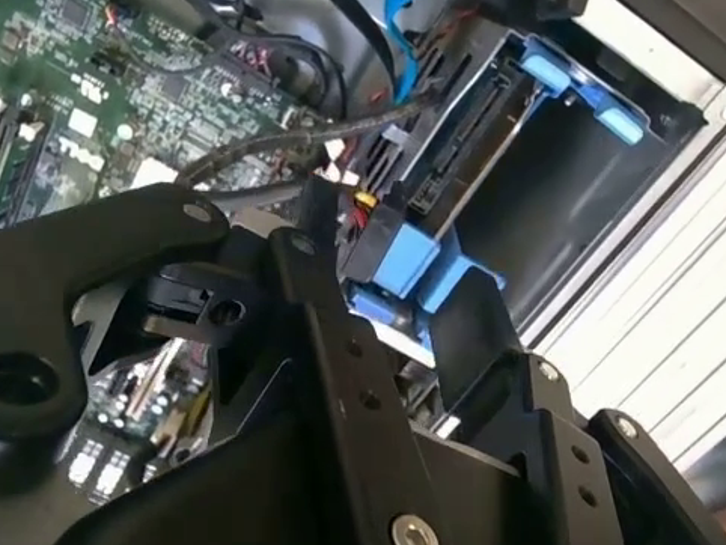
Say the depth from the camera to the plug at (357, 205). I'd estimate 22.7 cm.
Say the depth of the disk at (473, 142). I'd estimate 20.5 cm.
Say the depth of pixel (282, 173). I'd estimate 33.9 cm.
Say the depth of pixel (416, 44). I'd estimate 24.1 cm.
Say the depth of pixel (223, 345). I'd estimate 11.3 cm.
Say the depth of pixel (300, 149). I'd estimate 33.8 cm.
